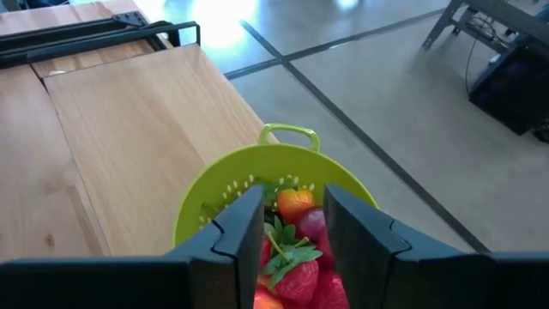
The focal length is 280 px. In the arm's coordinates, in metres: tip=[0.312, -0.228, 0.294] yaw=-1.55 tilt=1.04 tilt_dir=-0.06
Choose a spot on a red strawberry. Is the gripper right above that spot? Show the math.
Red strawberry: pixel (294, 287)
Where the gripper would land: (268, 270)
Offset right in the picture ≈ 0.016 m
Offset up in the picture ≈ -0.010 m
Picture right, in the arm's axes = (cos(yaw), sin(yaw)) = (cos(-1.55), sin(-1.55)) = (0.021, -1.000)
Picture up, in the arm's axes = (-sin(yaw), cos(yaw)) = (1.000, 0.021)
Move = offset right × picture right + offset up × picture up = 0.016 × (0.021, -1.000) + (-0.010) × (1.000, 0.021) = (-0.010, -0.016) m
Target = tip + move = (0.312, -0.228) + (-0.010, -0.016) = (0.302, -0.244) m
Distance to move = √((-0.010)² + (-0.016)²) = 0.019 m
Lined up (within 0.02 m)? 0.019 < 0.02, so yes
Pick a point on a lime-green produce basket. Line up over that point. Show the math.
Lime-green produce basket: pixel (269, 161)
Where the gripper would land: (268, 270)
Offset right in the picture ≈ 0.001 m
Offset up in the picture ≈ 0.092 m
Picture right, in the arm's axes = (cos(yaw), sin(yaw)) = (cos(-1.55), sin(-1.55)) = (0.021, -1.000)
Picture up, in the arm's axes = (-sin(yaw), cos(yaw)) = (1.000, 0.021)
Move = offset right × picture right + offset up × picture up = 0.001 × (0.021, -1.000) + 0.092 × (1.000, 0.021) = (0.092, 0.001) m
Target = tip + move = (0.312, -0.228) + (0.092, 0.001) = (0.404, -0.227) m
Distance to move = √(0.092² + 0.001²) = 0.092 m
Lined up before moving (within 0.02 m)? 0.092 ≥ 0.02, so no
